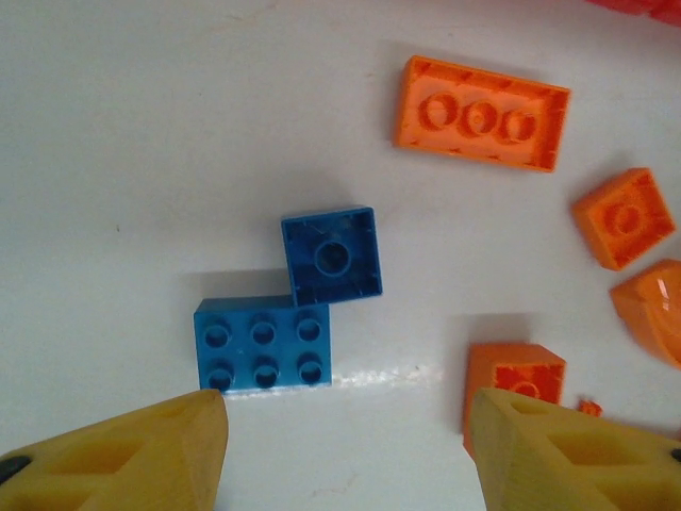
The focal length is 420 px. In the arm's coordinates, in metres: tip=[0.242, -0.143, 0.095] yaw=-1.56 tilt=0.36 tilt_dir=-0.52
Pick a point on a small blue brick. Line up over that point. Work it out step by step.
Small blue brick: at (259, 343)
Going straight down, the gripper lands at: (317, 330)
Error right in the image ≈ -0.021 m
Error up in the image ≈ -0.003 m
Image right, in the arm's axes = (cos(yaw), sin(yaw)) = (cos(-1.56), sin(-1.56)) = (0.011, -1.000)
Image up, in the arm's axes = (-sin(yaw), cos(yaw)) = (1.000, 0.011)
Move = error right × image right + error up × image up = -0.021 × (0.011, -1.000) + (-0.003) × (1.000, 0.011) = (-0.003, 0.021) m
Goal = tip + move = (0.242, -0.143) + (-0.003, 0.021) = (0.239, -0.122) m
Length of the move = √((-0.003)² + 0.021²) = 0.021 m
Lined up before the move (within 0.02 m)? 0.021 ≥ 0.02, so no
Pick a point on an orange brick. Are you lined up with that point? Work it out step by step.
Orange brick: at (623, 218)
Going straight down, the gripper lands at: (317, 330)
Error right in the image ≈ 0.132 m
Error up in the image ≈ 0.036 m
Image right, in the arm's axes = (cos(yaw), sin(yaw)) = (cos(-1.56), sin(-1.56)) = (0.011, -1.000)
Image up, in the arm's axes = (-sin(yaw), cos(yaw)) = (1.000, 0.011)
Move = error right × image right + error up × image up = 0.132 × (0.011, -1.000) + 0.036 × (1.000, 0.011) = (0.037, -0.132) m
Goal = tip + move = (0.242, -0.143) + (0.037, -0.132) = (0.279, -0.275) m
Length of the move = √(0.037² + (-0.132)²) = 0.137 m
Lined up (within 0.02 m)? 0.137 ≥ 0.02, so no
